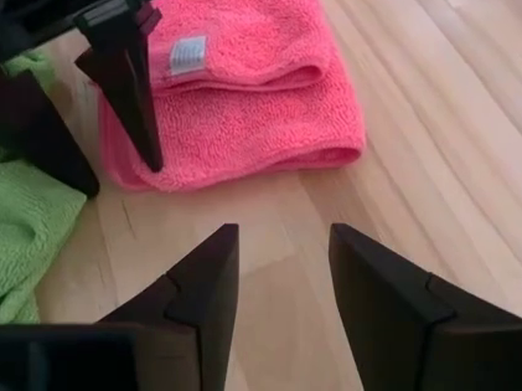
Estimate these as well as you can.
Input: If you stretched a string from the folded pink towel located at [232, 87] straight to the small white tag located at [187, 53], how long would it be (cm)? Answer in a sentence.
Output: The estimated distance from the small white tag located at [187, 53] to the folded pink towel located at [232, 87] is 3 cm.
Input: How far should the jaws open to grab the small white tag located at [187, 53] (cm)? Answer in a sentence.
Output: For the small white tag located at [187, 53], the width is 2 cm.
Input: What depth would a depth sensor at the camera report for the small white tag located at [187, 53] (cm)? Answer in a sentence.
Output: In camera coordinates, the small white tag located at [187, 53] has a depth of 23 cm.
